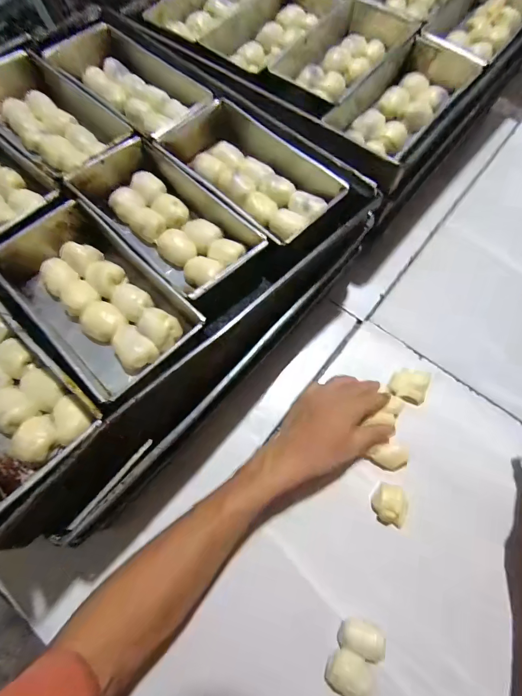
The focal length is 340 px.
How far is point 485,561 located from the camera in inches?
13.91

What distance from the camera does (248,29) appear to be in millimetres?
521

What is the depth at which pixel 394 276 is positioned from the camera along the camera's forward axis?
49.3 cm

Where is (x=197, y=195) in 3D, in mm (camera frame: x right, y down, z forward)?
(-67, -160, 362)

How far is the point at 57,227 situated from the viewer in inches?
13.56

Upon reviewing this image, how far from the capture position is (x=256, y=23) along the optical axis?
52.1 cm

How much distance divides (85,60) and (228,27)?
0.694 ft

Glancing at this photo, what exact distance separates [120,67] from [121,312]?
14.14 inches

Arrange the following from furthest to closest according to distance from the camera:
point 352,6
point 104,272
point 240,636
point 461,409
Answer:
point 352,6, point 461,409, point 240,636, point 104,272

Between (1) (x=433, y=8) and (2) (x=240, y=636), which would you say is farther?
(1) (x=433, y=8)

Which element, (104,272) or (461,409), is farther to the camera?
(461,409)

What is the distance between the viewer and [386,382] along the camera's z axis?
0.433 metres

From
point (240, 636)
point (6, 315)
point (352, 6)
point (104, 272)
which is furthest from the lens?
point (352, 6)

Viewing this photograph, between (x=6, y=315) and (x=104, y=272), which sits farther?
(x=104, y=272)

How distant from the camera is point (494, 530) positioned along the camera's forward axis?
36.6 centimetres

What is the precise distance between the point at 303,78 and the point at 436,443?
499mm

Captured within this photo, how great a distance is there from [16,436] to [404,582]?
39.9 centimetres

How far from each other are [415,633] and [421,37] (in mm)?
692

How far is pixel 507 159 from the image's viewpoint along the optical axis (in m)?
0.603

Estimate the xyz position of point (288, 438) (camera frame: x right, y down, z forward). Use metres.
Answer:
(0.028, 0.091, 0.349)

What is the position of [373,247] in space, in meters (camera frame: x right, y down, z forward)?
(0.166, -0.148, 0.509)

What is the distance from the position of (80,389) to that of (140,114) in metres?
0.367

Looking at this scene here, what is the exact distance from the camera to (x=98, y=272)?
0.336 metres
